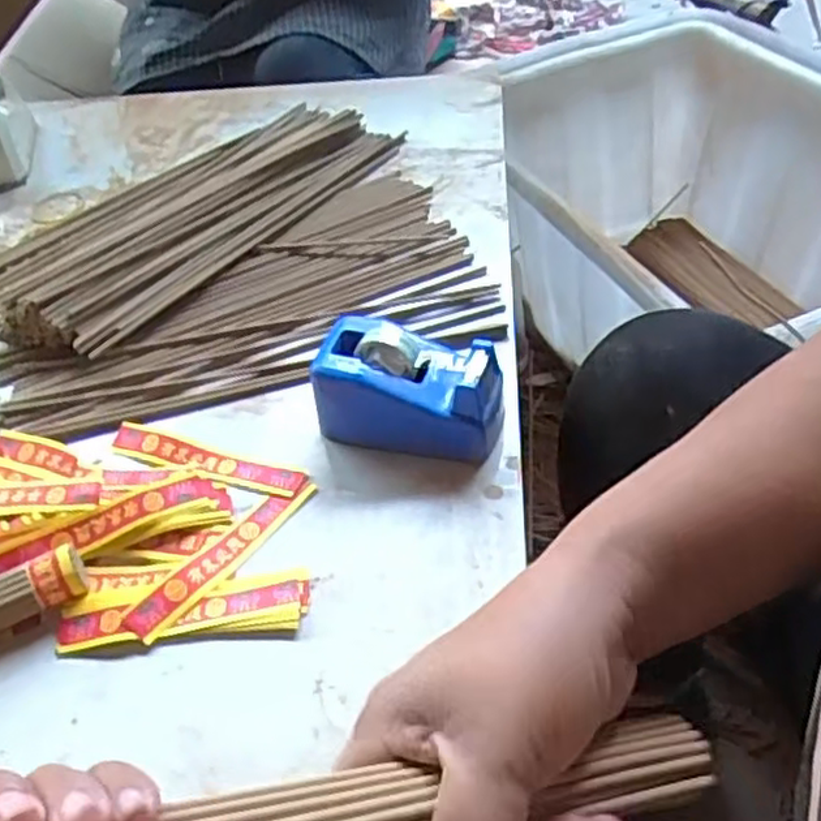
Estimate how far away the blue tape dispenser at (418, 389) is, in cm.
47.1
